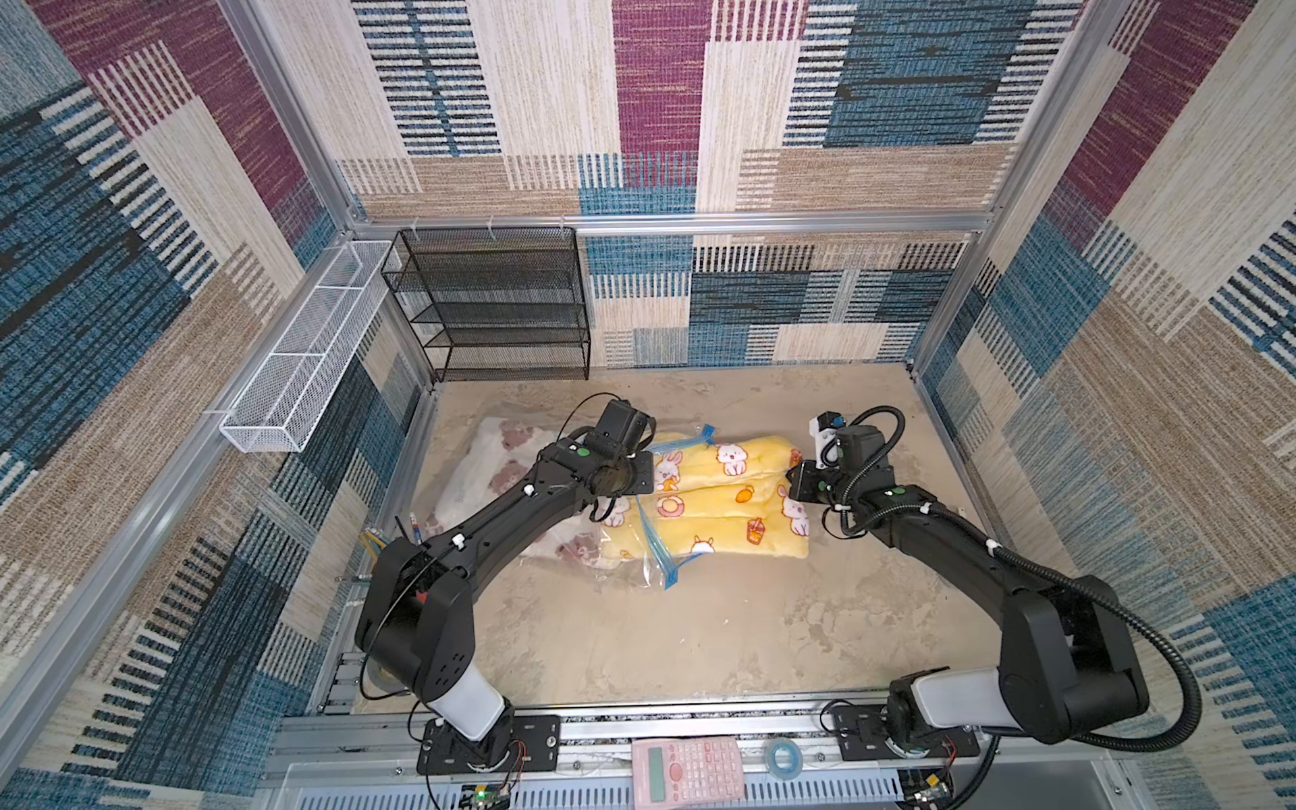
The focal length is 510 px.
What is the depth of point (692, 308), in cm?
114.1
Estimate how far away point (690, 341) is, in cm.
120.7
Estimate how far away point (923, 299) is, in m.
1.126
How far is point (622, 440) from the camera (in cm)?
67.7
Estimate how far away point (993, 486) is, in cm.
100.9
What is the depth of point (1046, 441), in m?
0.864
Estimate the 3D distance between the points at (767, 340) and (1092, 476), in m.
0.654
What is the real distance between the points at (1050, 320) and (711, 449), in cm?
59.8
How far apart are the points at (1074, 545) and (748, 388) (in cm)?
64.9
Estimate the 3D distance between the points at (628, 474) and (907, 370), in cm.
85.1
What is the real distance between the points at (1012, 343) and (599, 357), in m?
0.842
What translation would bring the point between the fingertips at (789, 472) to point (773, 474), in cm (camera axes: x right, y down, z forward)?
-3.0, 0.3, -0.5
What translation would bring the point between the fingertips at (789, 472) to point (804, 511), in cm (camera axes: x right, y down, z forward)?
1.8, 6.6, -2.9
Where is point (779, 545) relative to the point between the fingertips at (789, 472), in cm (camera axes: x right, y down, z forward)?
-2.7, 12.1, -4.1
